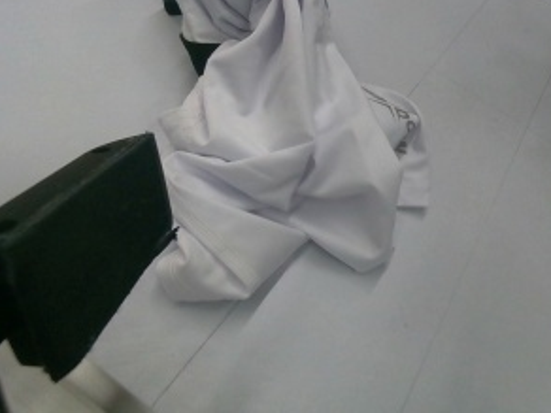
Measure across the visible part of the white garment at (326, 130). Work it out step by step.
Real size ≈ 14.6 cm
Endpoints: (165, 130), (417, 130)
Apparent size = 417 - 165 = 252 px
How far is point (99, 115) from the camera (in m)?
0.239
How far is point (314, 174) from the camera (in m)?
0.206
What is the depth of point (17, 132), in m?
0.221
